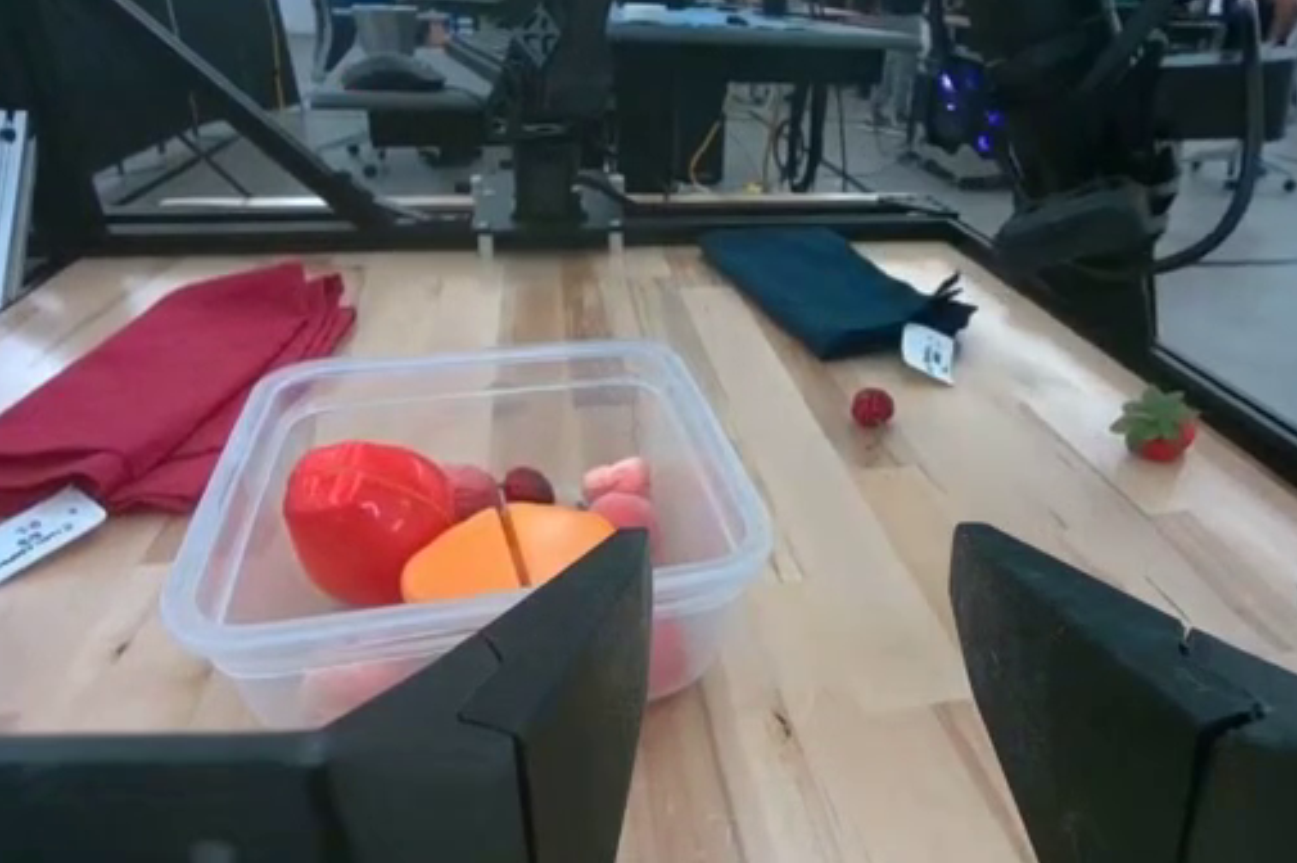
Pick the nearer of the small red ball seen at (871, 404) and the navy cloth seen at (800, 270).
The small red ball.
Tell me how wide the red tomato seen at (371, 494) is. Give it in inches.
2.1 in.
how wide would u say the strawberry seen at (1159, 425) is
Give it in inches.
1.5 in.
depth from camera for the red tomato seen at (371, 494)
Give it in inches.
11.4 in.
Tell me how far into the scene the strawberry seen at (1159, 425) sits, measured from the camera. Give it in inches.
17.4 in.
